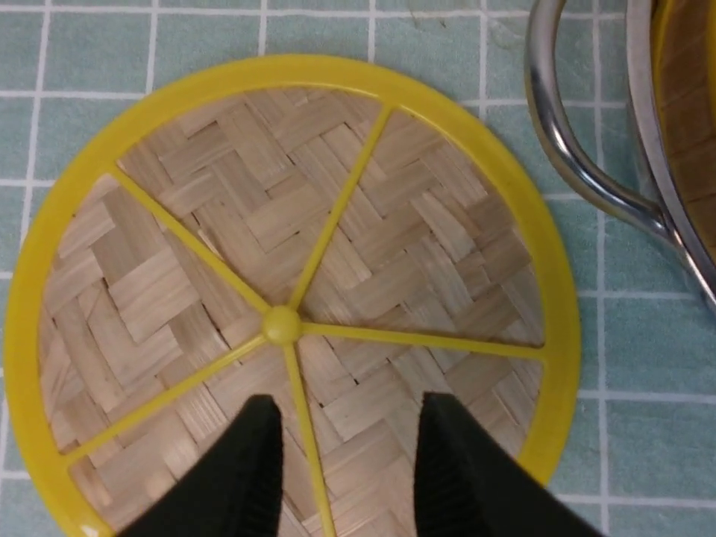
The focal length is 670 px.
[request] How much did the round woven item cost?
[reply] The photo can't tell us what it cost.
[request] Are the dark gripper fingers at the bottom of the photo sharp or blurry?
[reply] They look blurry and out of focus.
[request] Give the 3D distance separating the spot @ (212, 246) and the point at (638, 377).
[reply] The spot @ (212, 246) and the point at (638, 377) sit about 6.9 inches from each other.
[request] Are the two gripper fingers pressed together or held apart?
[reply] They are held apart, with a gap between them.
